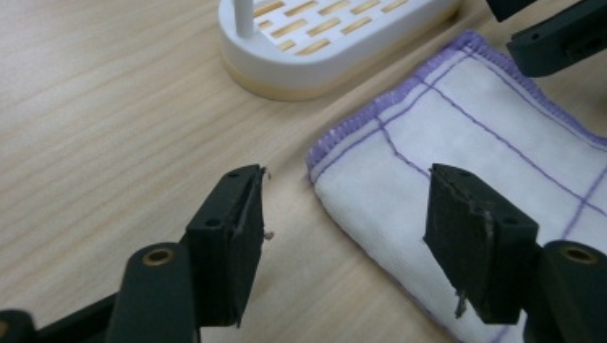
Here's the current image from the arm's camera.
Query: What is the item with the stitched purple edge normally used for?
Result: Wiping or cleaning surfaces
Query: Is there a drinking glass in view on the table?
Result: No, there isn't.
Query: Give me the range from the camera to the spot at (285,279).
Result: 5.0 inches
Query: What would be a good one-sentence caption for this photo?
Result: A black robot gripper hovers over a wooden table holding a white cloth with purple stitching and a white slotted plastic item.
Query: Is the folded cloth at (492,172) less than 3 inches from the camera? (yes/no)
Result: no
